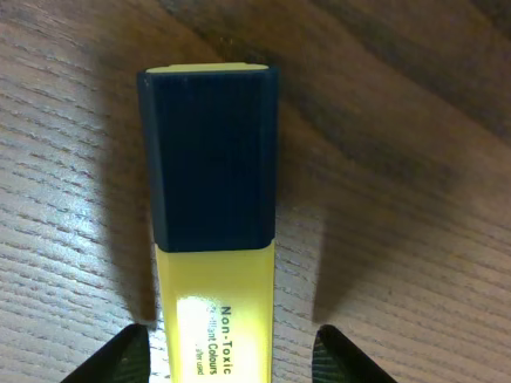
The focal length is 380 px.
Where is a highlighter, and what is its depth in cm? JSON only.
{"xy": [208, 103], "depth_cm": 6.2}
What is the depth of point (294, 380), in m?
0.111
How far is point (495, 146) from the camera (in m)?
0.085
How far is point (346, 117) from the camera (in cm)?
8.1
